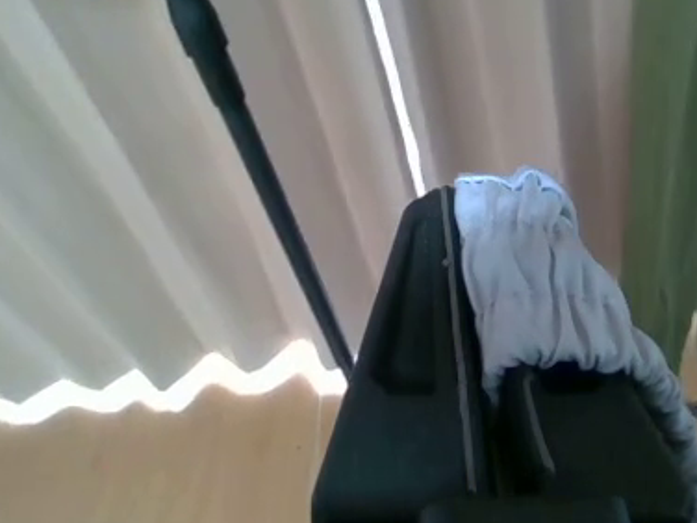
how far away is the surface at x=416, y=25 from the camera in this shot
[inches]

29.6 inches

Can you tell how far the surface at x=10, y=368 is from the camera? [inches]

50.5 inches

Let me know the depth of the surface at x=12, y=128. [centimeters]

89.7 centimeters

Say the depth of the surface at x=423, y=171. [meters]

0.898 meters

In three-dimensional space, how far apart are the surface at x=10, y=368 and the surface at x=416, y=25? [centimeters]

105.7 centimeters

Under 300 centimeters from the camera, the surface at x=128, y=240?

Yep

